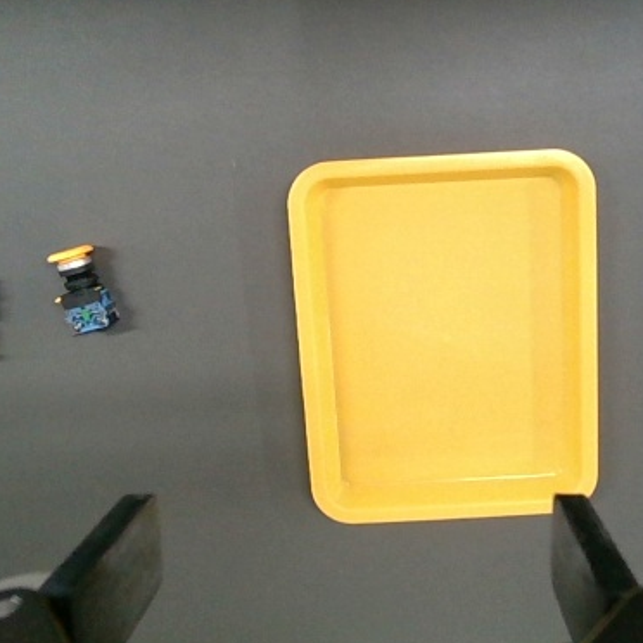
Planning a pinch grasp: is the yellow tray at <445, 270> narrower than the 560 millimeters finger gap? yep
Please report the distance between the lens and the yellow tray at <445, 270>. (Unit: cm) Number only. 61.2
